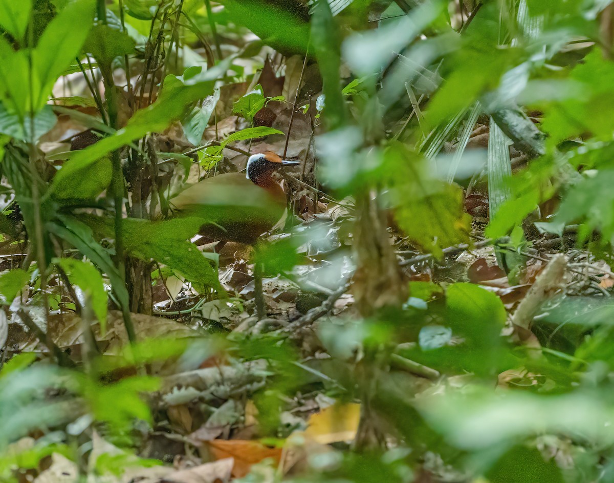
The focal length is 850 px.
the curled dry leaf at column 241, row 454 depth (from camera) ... 84.0 cm
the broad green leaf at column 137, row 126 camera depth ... 80.8 cm
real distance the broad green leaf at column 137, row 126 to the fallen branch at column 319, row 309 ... 30.2 cm
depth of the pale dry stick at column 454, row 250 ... 119.0 cm
